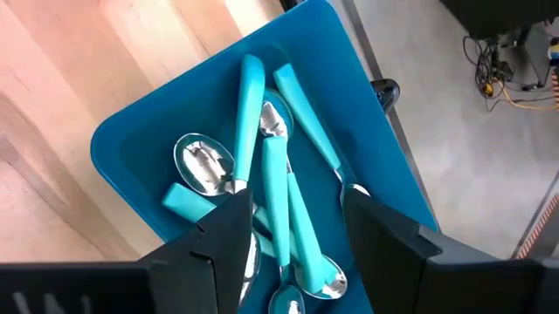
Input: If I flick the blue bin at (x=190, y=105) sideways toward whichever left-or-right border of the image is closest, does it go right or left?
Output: left
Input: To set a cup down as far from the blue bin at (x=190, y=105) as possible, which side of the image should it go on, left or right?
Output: right
